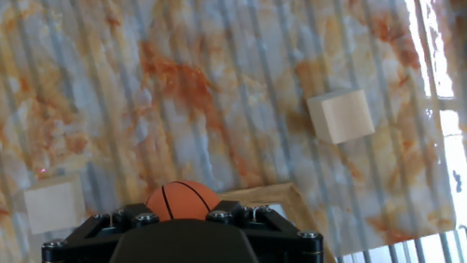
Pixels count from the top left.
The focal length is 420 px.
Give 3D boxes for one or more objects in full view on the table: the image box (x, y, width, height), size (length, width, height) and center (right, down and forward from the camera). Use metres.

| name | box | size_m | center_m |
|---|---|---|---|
| white cube | [24, 174, 61, 60] | [0.066, 0.065, 0.062] | [-0.237, 0.091, 0.558] |
| white cube | [308, 90, 67, 55] | [0.068, 0.066, 0.060] | [0.140, -0.026, 0.606] |

